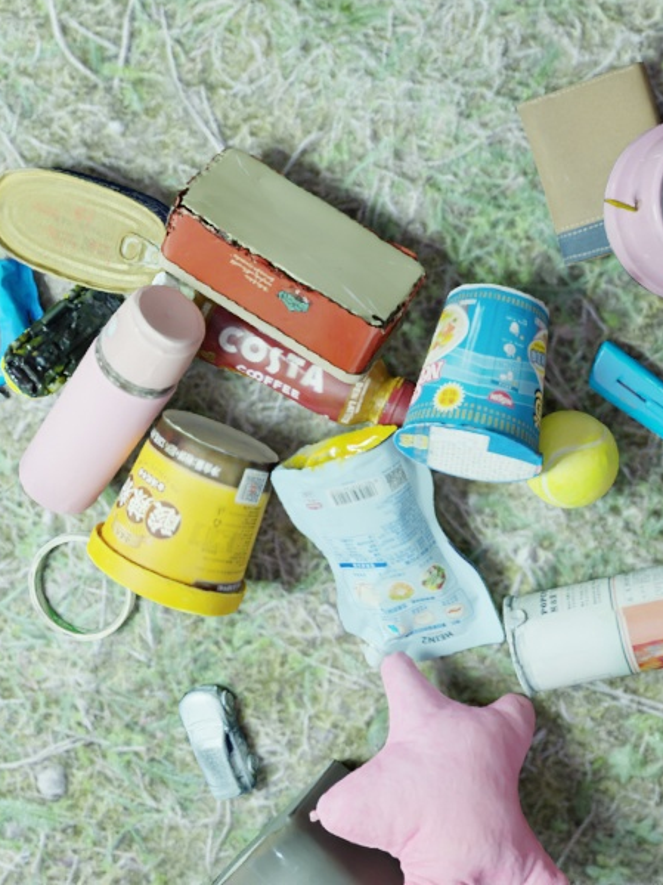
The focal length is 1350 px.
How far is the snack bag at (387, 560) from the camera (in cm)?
95.8
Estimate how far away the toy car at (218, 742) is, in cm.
103.8
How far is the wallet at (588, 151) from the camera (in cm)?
89.5
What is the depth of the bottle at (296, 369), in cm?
95.5
